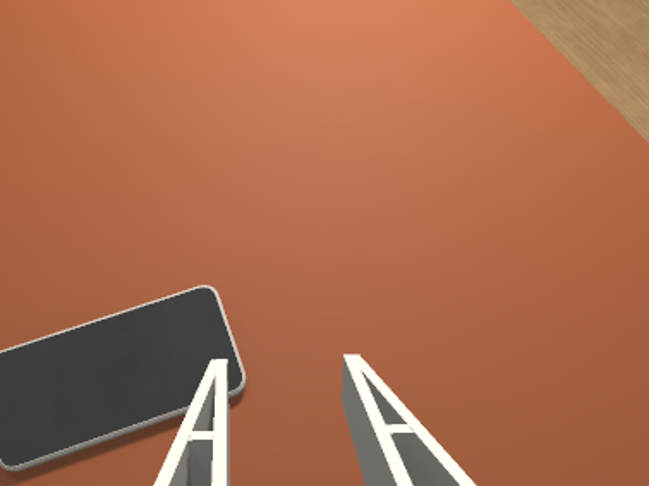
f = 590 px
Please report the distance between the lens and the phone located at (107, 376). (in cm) The camera is 33.4 centimeters from the phone located at (107, 376).
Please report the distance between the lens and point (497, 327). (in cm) The camera is 38.0 centimeters from point (497, 327).
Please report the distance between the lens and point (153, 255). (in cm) The camera is 37.9 centimeters from point (153, 255).
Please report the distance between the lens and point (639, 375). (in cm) The camera is 37.5 centimeters from point (639, 375).
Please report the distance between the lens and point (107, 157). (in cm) The camera is 40.8 centimeters from point (107, 157).
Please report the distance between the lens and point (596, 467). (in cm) The camera is 35.0 centimeters from point (596, 467).
